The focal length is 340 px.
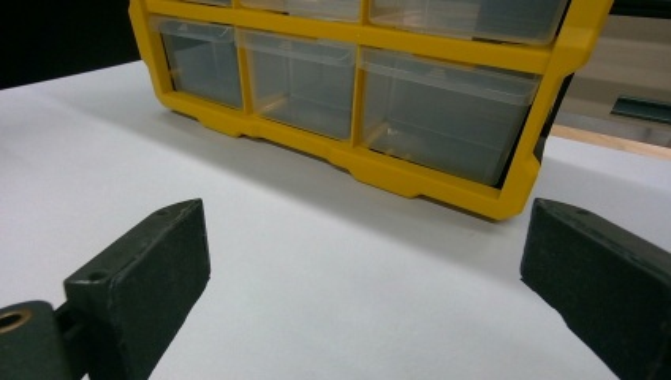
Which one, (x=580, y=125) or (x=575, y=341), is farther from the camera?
(x=580, y=125)

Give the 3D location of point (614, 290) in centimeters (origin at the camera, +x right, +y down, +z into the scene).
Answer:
(5.7, 2.0, 6.9)

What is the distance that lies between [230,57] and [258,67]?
1.38 inches

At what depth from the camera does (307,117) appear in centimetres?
31.2

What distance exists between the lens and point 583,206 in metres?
0.272

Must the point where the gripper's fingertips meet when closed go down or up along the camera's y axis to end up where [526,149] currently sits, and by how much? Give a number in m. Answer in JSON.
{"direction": "up", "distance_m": 0.034}

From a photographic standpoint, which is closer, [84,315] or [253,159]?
[84,315]

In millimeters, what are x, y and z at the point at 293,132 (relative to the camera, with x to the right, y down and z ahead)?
(-37, -54, 317)

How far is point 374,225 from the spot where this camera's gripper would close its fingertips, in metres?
0.136

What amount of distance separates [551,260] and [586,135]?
458 mm

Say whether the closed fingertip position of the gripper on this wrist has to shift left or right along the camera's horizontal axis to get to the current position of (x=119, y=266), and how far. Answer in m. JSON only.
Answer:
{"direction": "left", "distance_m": 0.048}

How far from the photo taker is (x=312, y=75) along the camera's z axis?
11.29 inches

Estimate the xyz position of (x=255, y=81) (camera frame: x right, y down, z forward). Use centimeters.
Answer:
(-7.3, -10.2, 32.0)

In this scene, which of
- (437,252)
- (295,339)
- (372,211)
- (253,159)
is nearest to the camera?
(295,339)

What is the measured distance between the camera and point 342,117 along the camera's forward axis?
291 mm

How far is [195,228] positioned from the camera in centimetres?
8.6

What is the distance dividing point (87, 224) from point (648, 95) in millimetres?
1538

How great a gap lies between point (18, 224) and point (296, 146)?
0.214 m

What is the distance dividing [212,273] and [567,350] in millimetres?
194

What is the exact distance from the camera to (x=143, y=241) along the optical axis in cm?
7.0

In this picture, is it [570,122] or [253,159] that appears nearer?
[253,159]

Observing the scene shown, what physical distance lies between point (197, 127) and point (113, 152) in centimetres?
8.5

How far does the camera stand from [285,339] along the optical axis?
173mm

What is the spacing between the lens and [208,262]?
0.311ft

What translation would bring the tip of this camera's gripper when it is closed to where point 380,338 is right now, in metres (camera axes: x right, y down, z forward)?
(0.015, 0.066, 0.061)

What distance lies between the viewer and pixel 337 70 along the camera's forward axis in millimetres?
270

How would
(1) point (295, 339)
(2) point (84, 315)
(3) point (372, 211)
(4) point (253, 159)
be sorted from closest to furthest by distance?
(2) point (84, 315) → (1) point (295, 339) → (3) point (372, 211) → (4) point (253, 159)
